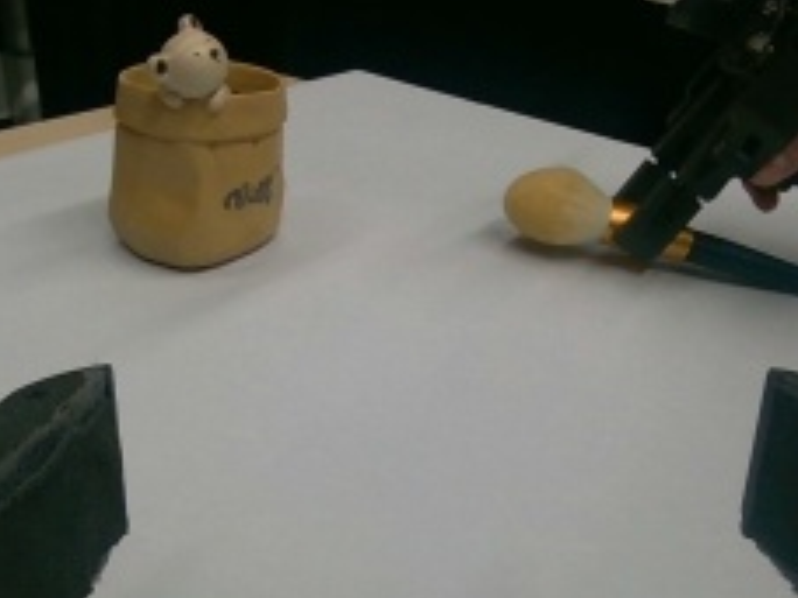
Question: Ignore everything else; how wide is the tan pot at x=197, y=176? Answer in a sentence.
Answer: The span of the tan pot at x=197, y=176 from edge to edge is 75 millimeters.

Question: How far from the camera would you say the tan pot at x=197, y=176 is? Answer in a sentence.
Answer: The image puts the tan pot at x=197, y=176 at a depth of 328 millimeters.

